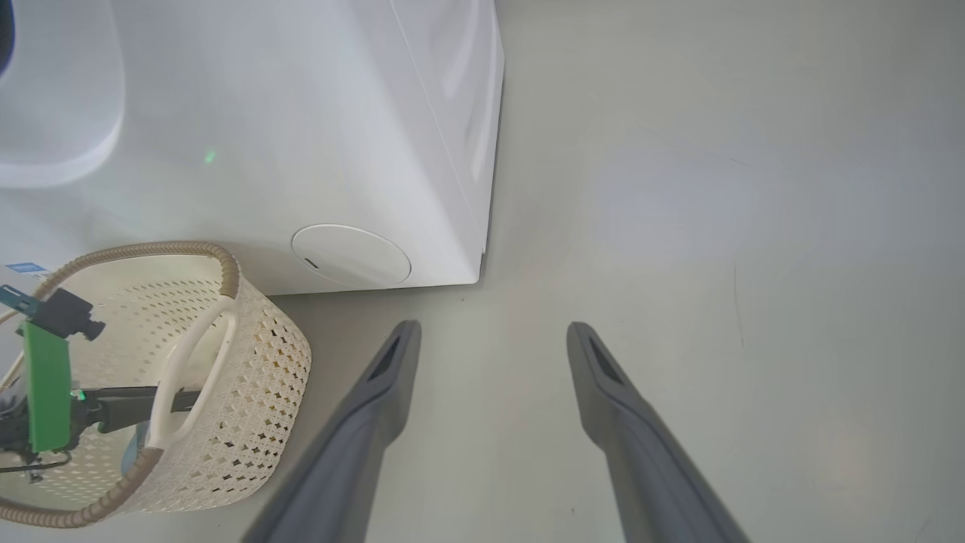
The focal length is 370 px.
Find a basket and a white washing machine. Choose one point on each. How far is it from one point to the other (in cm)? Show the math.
Basket: pixel (196, 334), depth ≈ 23.9 cm
White washing machine: pixel (269, 129), depth ≈ 21.4 cm
Gap across the image ≈ 14.2 cm
Depth gap = 23.9 − 21.4 = 2.5 cm
Total distance = √(gap across the image² + depth gap²) = √(14.2² + 2.5²) = 14.4 cm
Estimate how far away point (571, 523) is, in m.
0.254
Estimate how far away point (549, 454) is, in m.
0.281
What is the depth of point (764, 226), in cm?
33.9
